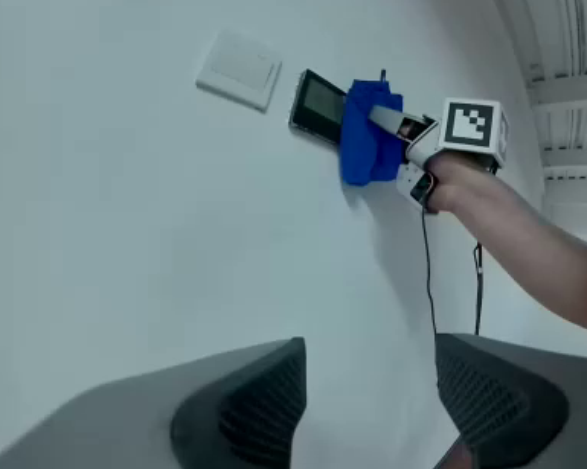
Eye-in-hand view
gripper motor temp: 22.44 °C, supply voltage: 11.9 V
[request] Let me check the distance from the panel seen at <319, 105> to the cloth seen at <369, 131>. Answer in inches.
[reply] 3.2 inches
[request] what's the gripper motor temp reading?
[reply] 22.44 °C
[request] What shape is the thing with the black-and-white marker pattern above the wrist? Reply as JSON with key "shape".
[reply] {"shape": "cube"}
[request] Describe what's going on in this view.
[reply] An arm with a hand-worn device is holding a blue cloth against a dark-screened unit on a pale wall. A white plate is mounted next to the screen, and two dark ridged gripper fingers show at the bottom of the frame. Part of a white ceiling is visible at the upper right.
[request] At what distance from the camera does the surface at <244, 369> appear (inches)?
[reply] 2.5 inches
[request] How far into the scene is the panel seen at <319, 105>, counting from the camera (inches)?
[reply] 11.8 inches
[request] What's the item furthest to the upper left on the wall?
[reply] It's a flat white wall plate that looks like a light switch.
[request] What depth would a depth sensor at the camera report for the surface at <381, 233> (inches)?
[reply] 15.0 inches
